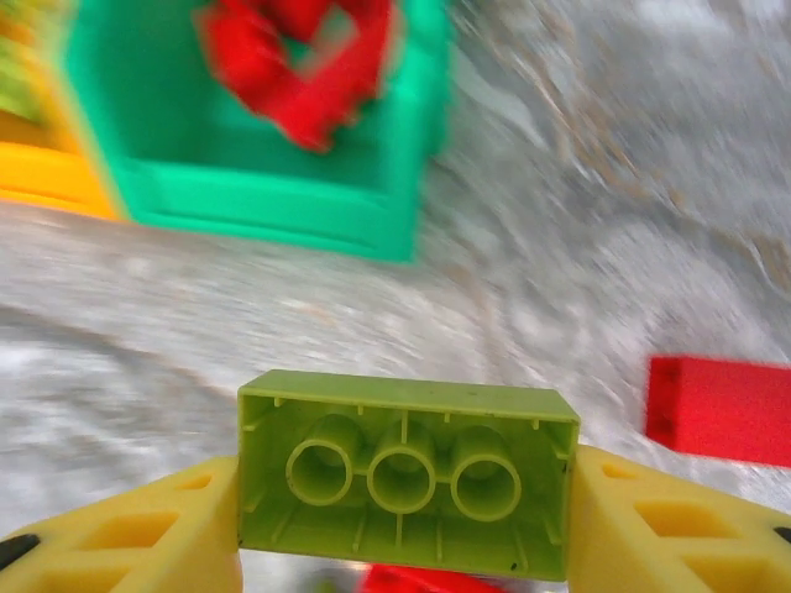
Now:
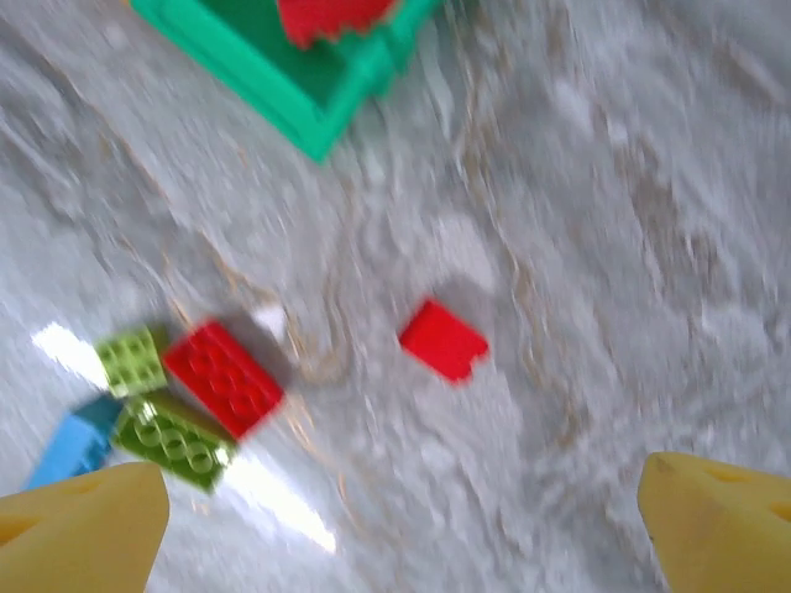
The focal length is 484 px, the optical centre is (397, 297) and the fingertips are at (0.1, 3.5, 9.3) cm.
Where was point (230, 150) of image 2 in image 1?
[302, 314]
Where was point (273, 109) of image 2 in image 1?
[325, 230]
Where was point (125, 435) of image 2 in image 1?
out of view
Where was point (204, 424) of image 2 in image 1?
out of view
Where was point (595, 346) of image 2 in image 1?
out of view
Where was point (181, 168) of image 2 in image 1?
[257, 366]
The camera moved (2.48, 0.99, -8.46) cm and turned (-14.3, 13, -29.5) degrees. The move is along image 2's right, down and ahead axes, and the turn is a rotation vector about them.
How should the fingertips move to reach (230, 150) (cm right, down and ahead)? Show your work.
Match in image 1: (302, 314)
Lens distortion: small
Corrected for the turn = (302, 314) rotated by (14.3, -13, 29.5) degrees = (216, 108)
Disparity in y = 108 - 150 = -42 px
Pixels from centre = 108 - 297 = -189 px
Depth = (focal length * move down - pixels from centre * move ahead) / disparity = (484 * 0.99 - (-189) * (-8.46)) / (-42) = (479.16 - 1598.94) / (-42) = -1119.78 / (-42) = 26.7 cm
Right of the camera = (x - centre x) * depth / focal length = (230 - 397) * 26.7 / 484 = -9.2 cm
Down from the camera = (y - centre y) * depth / focal length = (150 - 297) * 26.7 / 484 = -8.1 cm
From the fingertips = (right, down, depth) - fingertips = (-9.2, -8.1, 26.7) - (0.1, 3.5, 9.3) = (-9.3, -11.6, 17.4) cm
Would the fingertips close on that exact spot? no
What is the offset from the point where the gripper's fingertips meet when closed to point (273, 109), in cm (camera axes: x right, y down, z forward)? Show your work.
Match in image 1: (325, 230)
Lens distortion: small
Corrected for the turn = (325, 230) rotated by (14.3, -13, 29.5) degrees = (284, 36)
Disparity in y = 36 - 109 = -73 px
Pixels from centre = 36 - 297 = -261 px
Depth = (focal length * move down - pixels from centre * move ahead) / disparity = (484 * 0.99 - (-261) * (-8.46)) / (-73) = (479.16 - 2208.06) / (-73) = -1728.9 / (-73) = 23.7 cm
Right of the camera = (x - centre x) * depth / focal length = (273 - 397) * 23.7 / 484 = -6.1 cm
Down from the camera = (y - centre y) * depth / focal length = (109 - 297) * 23.7 / 484 = -9.2 cm
From the fingertips = (right, down, depth) - fingertips = (-6.1, -9.2, 23.7) - (0.1, 3.5, 9.3) = (-6.2, -12.7, 14.4) cm
Would the fingertips close on that exact spot? no
